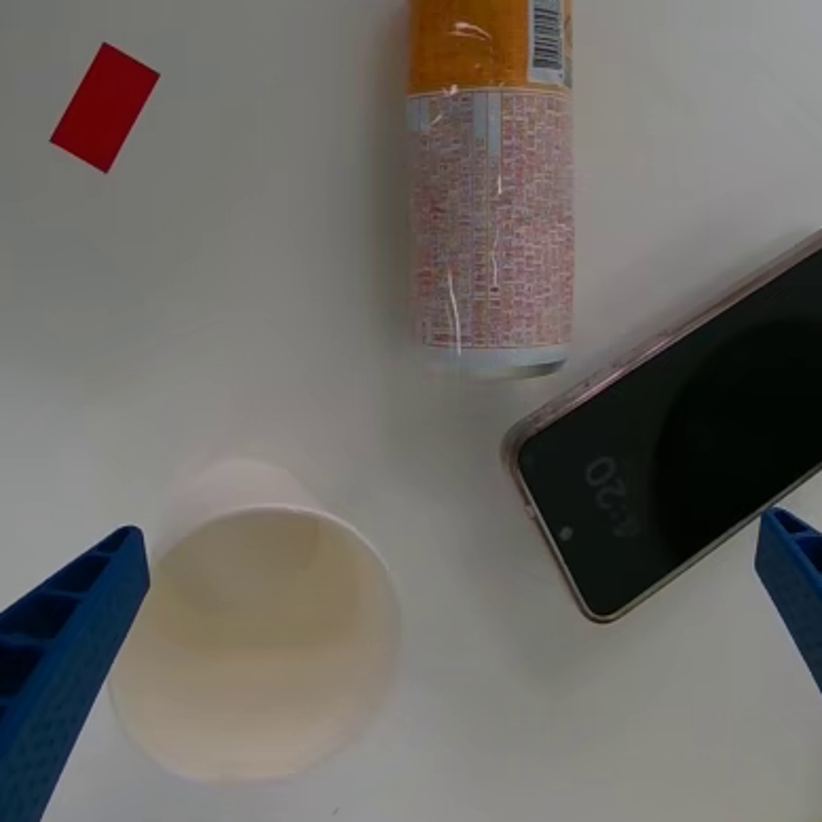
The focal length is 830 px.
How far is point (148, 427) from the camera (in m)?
0.269
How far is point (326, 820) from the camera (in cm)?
29.8
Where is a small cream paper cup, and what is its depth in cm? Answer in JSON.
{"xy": [258, 647], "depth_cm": 25.8}
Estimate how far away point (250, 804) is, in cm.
28.8
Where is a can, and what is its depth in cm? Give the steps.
Pixel: (491, 184)
Edges: (406, 154), (571, 154)
Apparent size = 571 - 406 = 165 px
Actual size ≈ 5.1 cm
Distance = focal length × actual size / apparent size = 830 × 5.1 / 165 = 25.7 cm
